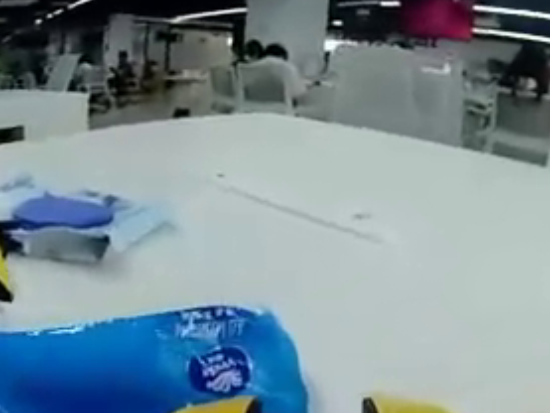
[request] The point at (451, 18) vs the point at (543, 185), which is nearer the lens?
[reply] the point at (543, 185)
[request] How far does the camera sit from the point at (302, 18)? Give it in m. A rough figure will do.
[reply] 4.8 m
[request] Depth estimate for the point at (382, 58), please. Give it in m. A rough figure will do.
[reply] 1.4 m
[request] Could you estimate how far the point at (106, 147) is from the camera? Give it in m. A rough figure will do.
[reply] 0.7 m
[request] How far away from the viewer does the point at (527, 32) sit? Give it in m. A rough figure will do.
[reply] 4.2 m
